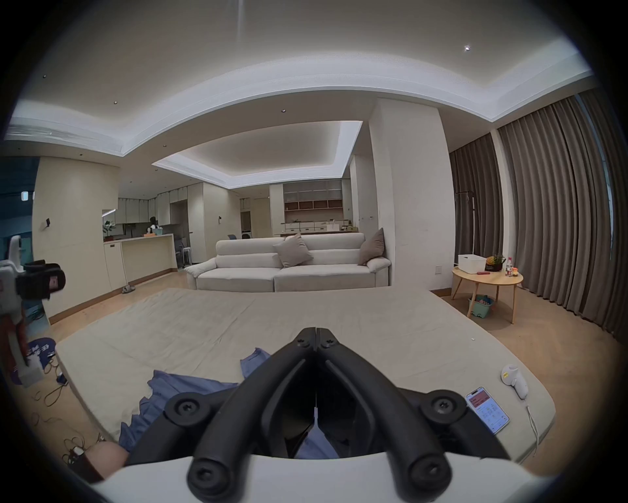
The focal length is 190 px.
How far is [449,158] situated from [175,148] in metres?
5.268

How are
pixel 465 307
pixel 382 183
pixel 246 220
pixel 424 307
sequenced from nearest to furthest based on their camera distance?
1. pixel 424 307
2. pixel 465 307
3. pixel 382 183
4. pixel 246 220

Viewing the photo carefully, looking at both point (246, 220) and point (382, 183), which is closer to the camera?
point (382, 183)

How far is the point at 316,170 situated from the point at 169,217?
4.944 metres

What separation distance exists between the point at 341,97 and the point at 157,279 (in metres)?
4.858

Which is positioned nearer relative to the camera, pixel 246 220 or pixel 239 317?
pixel 239 317

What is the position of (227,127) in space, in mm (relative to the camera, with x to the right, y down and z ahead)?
(-1209, -1729, 2047)

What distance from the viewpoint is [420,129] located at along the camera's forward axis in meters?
1.600

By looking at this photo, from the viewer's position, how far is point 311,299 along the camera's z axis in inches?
41.35

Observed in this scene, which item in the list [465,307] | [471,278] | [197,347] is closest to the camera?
[197,347]

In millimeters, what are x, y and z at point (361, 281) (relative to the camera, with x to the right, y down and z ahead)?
(537, 330, 2007)

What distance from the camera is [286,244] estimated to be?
2.547m

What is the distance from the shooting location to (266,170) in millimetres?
5287

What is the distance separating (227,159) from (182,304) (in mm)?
4163

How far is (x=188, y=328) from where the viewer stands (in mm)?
681

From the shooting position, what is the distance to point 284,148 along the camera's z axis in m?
3.756

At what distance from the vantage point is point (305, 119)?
211.7 centimetres

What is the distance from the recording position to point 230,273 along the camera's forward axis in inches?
92.04

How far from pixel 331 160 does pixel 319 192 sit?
4.186 ft

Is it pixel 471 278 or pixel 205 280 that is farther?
pixel 205 280

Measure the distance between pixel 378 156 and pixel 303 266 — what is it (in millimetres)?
1714

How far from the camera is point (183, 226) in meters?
5.167

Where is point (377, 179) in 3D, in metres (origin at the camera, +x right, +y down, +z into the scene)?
(0.832, -0.937, 2.229)
